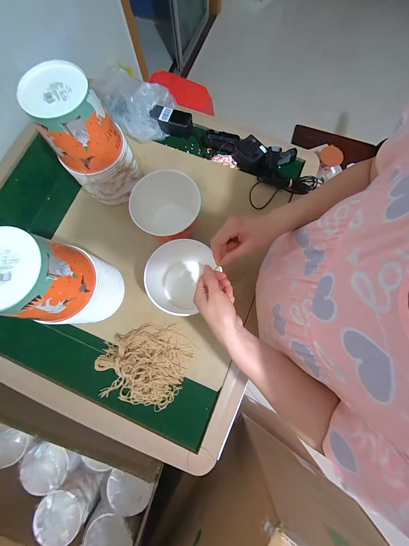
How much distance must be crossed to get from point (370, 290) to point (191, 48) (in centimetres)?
284.3

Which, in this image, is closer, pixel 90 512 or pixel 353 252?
pixel 353 252

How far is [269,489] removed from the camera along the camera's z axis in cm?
46.7

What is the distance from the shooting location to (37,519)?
0.723 metres

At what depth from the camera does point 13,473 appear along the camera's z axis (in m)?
0.852

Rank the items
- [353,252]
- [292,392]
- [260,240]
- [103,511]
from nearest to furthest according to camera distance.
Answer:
[353,252]
[292,392]
[260,240]
[103,511]

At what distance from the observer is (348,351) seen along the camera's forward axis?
214 millimetres

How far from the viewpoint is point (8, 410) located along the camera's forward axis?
24.10 inches

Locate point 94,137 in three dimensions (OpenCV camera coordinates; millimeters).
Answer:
(-227, -278, 432)

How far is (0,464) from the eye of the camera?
749 mm

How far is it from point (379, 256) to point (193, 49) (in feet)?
9.159

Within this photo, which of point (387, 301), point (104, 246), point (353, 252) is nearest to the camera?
point (387, 301)

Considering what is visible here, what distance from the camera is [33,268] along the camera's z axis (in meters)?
0.317

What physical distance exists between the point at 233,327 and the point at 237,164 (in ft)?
1.769

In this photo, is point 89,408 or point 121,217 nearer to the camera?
point 89,408

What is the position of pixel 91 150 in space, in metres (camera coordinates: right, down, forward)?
(-0.238, -0.259, 0.445)

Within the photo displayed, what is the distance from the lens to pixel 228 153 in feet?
2.158

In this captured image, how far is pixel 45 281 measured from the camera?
32.1 cm

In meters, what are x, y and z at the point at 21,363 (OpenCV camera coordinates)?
(-0.471, 0.230, 0.548)

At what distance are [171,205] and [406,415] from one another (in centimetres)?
58.3

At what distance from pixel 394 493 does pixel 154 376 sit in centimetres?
42.3

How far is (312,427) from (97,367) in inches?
19.04
